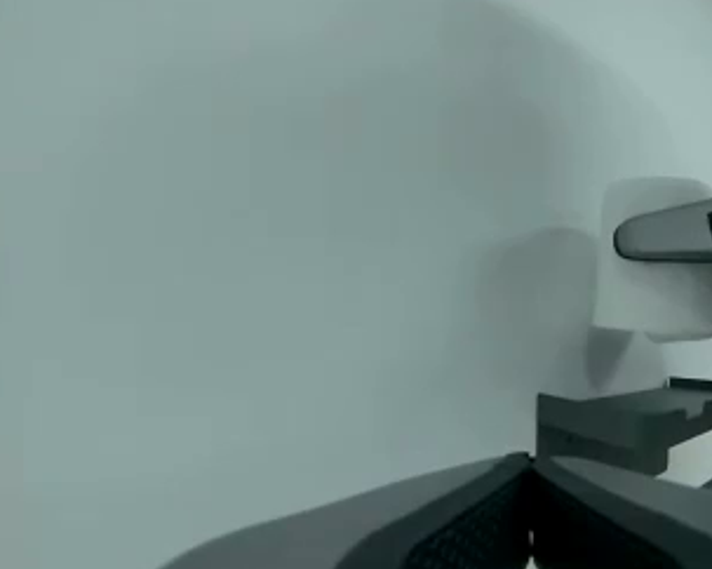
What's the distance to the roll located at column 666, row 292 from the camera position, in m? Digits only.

0.155

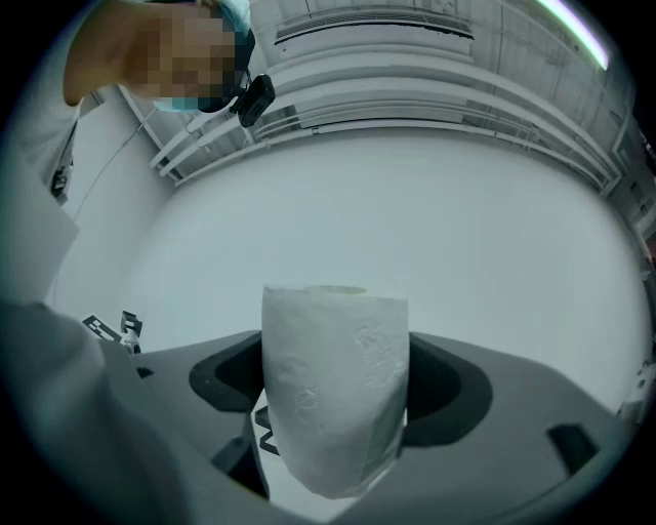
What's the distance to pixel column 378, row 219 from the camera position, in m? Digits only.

0.501

